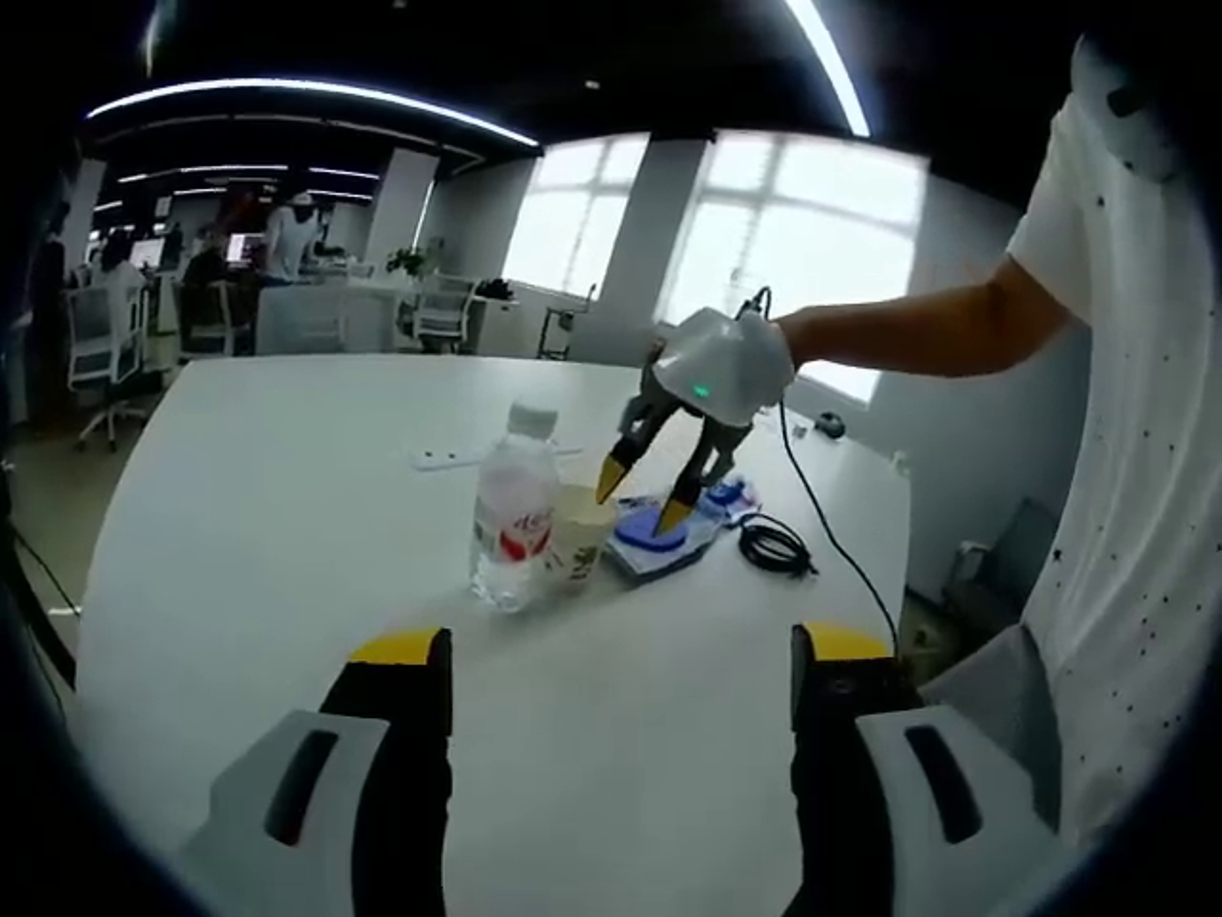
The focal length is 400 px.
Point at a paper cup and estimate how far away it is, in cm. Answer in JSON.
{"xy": [583, 524], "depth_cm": 32.6}
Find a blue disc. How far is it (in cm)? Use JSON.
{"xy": [634, 530], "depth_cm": 47.1}
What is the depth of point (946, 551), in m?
1.792
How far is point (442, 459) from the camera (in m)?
0.505
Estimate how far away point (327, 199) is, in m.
3.840
